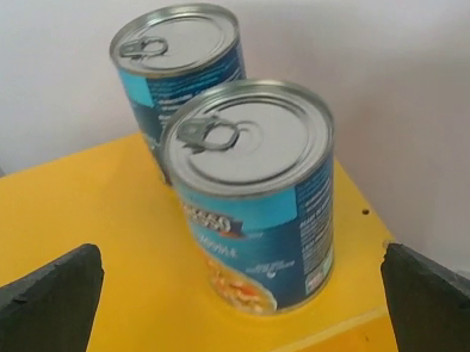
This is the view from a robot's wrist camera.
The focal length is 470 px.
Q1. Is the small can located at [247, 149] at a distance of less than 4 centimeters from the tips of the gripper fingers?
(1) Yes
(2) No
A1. 2

